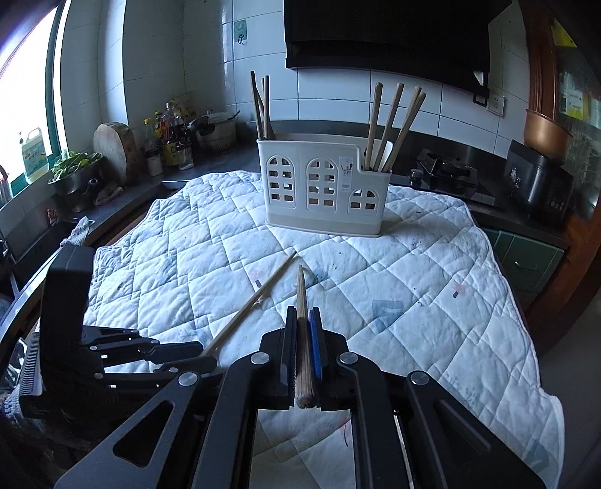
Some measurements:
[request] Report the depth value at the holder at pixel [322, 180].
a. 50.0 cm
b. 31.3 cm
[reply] b
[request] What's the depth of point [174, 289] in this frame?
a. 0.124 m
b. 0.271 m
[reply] b
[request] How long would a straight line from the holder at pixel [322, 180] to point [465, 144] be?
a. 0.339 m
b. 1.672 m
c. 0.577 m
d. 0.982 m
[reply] d
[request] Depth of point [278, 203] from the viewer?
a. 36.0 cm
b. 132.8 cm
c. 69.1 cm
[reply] a
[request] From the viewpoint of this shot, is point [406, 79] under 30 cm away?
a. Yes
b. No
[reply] b
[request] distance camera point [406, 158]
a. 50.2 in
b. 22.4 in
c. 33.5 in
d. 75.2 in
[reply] c
